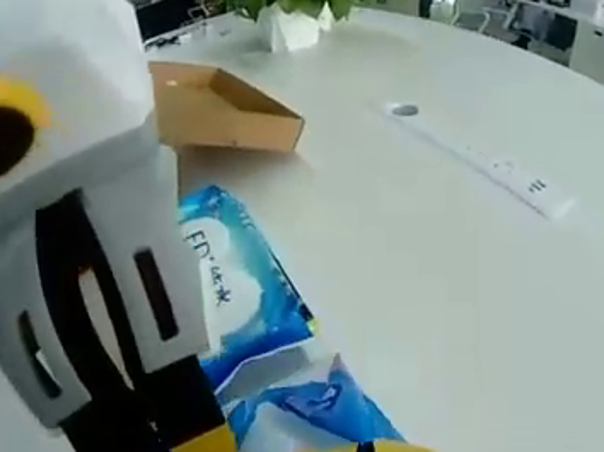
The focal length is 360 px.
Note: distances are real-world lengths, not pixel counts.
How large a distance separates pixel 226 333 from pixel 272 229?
126mm

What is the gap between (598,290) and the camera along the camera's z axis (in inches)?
8.45

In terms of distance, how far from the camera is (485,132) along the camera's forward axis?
1.336 feet

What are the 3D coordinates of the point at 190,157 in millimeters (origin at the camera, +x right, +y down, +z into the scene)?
(-146, -91, 447)

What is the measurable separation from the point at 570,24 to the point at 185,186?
15.398 ft

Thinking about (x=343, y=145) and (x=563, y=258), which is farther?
(x=343, y=145)

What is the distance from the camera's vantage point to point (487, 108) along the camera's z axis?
462 millimetres

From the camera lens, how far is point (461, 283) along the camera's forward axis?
0.800 ft

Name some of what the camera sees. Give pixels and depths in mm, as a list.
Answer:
- blue pack [227,292]: 229 mm

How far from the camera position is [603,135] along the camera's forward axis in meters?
0.398

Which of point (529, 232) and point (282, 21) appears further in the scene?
point (282, 21)

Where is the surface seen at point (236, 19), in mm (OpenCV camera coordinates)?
(-330, -937, 1420)

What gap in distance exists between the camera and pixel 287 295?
221 millimetres

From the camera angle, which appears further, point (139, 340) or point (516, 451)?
point (516, 451)

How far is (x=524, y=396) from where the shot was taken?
6.75 inches

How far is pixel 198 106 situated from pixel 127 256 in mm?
439

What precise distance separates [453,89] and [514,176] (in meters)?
0.252

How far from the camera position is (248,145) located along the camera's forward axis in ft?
1.156
